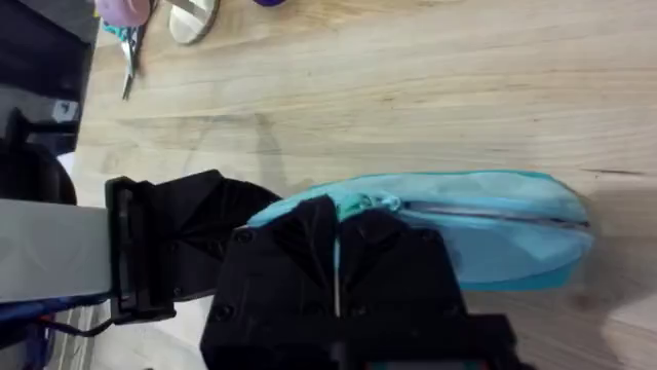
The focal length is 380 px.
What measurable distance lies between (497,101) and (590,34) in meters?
0.071

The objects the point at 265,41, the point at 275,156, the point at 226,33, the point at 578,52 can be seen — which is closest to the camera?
the point at 578,52

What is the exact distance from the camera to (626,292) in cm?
22.5

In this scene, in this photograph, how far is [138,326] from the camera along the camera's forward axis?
501 mm

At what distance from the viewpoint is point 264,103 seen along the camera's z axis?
1.395ft

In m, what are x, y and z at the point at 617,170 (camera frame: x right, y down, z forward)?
(0.179, -0.006, 0.236)

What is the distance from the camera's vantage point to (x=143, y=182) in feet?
0.917

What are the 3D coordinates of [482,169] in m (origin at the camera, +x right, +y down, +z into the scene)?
(0.112, -0.008, 0.281)

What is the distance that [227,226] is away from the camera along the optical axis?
27.2 cm

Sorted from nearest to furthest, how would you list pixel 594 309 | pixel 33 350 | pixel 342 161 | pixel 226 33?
pixel 594 309, pixel 342 161, pixel 226 33, pixel 33 350

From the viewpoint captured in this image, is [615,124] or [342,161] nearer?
[615,124]

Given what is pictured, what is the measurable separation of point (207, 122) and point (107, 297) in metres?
0.273

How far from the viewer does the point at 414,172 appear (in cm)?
31.2

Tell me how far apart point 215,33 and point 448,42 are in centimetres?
32.3

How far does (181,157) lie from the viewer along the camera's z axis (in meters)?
0.500

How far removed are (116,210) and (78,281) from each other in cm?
5.1

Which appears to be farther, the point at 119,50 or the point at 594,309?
the point at 119,50

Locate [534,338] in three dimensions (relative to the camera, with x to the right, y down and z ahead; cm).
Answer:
(13.3, 10.5, 24.8)

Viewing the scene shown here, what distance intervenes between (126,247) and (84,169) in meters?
0.510

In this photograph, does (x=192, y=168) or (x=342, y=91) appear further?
(x=192, y=168)

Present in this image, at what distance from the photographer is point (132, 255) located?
24.9cm

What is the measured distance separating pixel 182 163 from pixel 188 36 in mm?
179

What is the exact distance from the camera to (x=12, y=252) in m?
0.206
